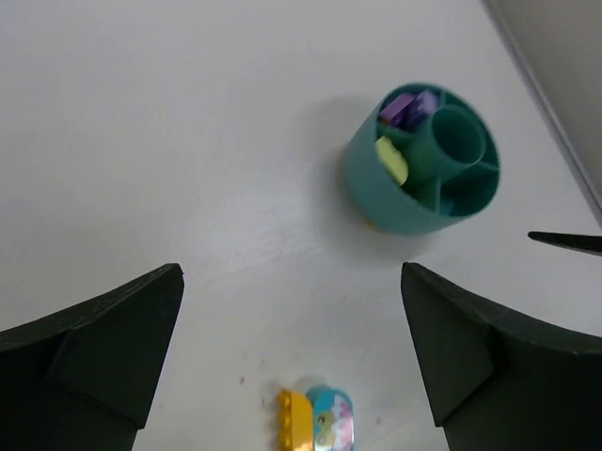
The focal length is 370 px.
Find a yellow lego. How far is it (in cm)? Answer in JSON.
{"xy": [295, 415], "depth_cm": 31.4}
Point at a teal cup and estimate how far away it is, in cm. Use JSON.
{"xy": [454, 187], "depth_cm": 42.2}
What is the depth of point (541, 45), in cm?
63.1
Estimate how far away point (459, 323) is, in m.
0.094
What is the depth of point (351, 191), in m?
0.401
